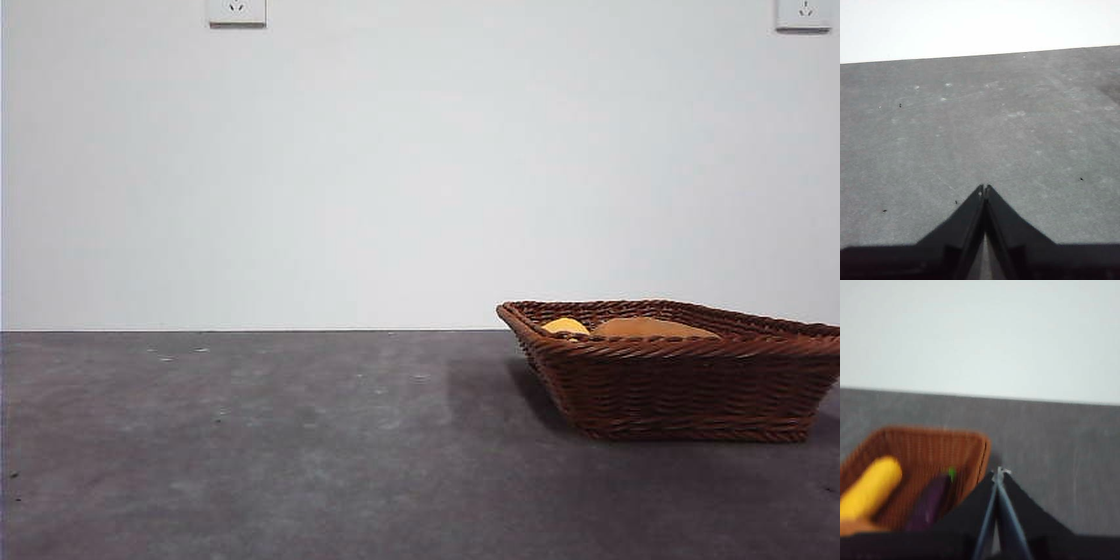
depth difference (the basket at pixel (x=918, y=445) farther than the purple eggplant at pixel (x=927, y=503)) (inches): 5.3
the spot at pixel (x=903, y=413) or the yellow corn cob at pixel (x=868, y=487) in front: yellow corn cob at pixel (x=868, y=487)
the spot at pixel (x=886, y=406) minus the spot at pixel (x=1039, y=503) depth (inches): 11.3
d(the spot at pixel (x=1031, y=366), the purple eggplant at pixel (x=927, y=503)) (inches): 19.2
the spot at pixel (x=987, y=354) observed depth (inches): 29.1
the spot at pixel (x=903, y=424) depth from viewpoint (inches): 25.5
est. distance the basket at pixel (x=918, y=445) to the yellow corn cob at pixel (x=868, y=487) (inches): 5.1
